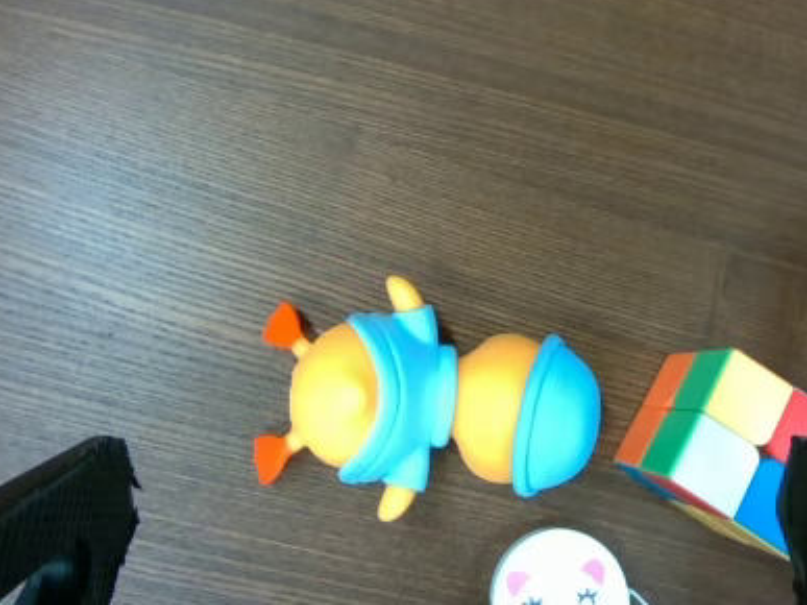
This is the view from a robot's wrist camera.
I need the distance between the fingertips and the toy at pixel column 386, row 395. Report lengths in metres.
0.118 m
